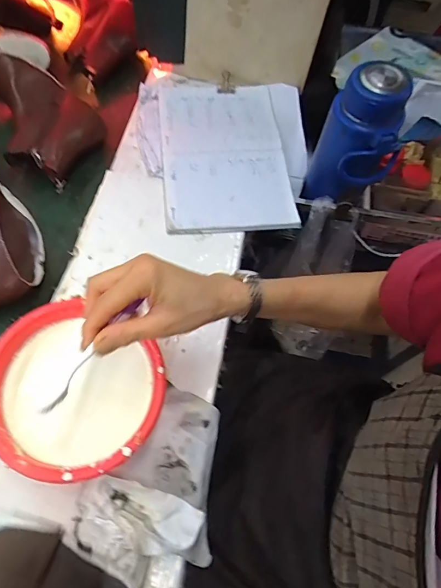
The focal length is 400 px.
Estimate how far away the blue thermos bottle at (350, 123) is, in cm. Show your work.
Edges: (388, 62), (336, 202)
Real size: about 21.7 cm
Size in the image = sqrt((388 - 336)^2 + (202 - 62)^2) = 149 px
Depth = focal length * real size / size in the image = 400 * 21.7 / 149 = 58.3 cm
